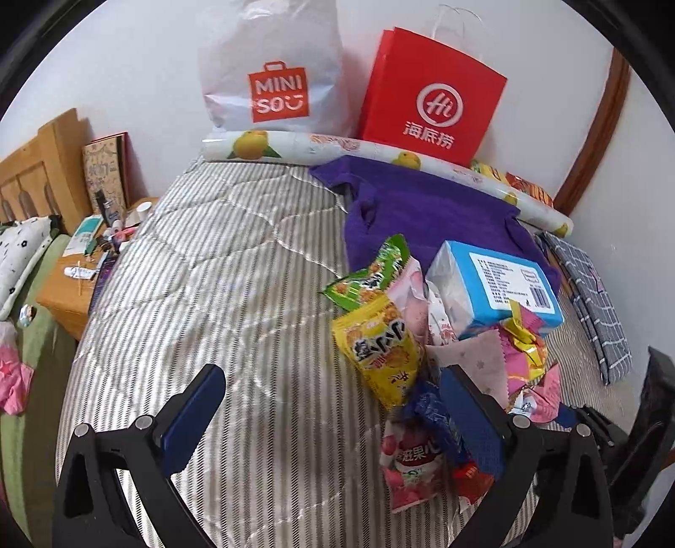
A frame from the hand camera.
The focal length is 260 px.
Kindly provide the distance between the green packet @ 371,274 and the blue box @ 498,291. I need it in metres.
0.119 metres.
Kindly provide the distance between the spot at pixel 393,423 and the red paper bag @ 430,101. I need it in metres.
0.464 metres.
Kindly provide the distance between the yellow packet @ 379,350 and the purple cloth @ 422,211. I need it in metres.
0.268 metres.
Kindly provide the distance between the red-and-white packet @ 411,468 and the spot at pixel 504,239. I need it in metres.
0.406 metres.
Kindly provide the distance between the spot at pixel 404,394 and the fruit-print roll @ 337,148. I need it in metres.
0.349 metres.
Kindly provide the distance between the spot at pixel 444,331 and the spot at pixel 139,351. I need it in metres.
0.250 metres.
